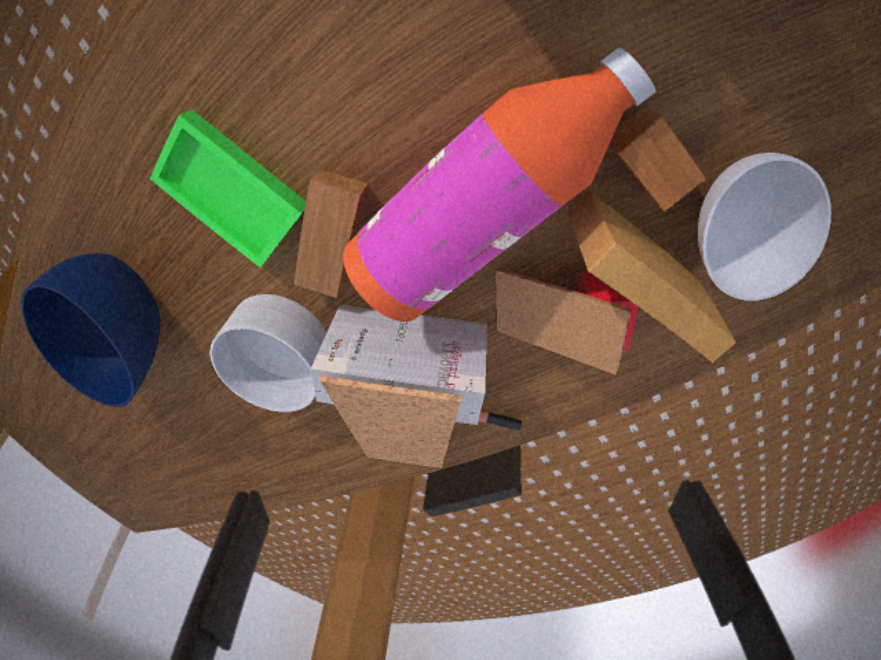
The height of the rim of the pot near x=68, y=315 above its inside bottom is 8 centimetres.
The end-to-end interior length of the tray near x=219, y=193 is 10 centimetres.
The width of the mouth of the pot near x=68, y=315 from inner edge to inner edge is 14 centimetres.
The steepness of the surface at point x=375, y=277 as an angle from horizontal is 23 deg.
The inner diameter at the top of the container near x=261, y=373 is 9 centimetres.
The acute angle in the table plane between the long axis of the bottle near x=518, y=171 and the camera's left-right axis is 46 deg.
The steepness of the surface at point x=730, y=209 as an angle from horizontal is 0 deg.
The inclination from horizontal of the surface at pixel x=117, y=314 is 86 deg.
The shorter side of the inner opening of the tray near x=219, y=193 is 5 centimetres.
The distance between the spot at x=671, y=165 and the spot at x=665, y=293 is 7 centimetres.
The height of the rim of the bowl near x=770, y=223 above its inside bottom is 4 centimetres.
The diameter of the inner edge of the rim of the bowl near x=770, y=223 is 10 centimetres.
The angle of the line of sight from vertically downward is 40 deg.
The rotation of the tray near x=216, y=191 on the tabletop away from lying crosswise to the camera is 44 deg.
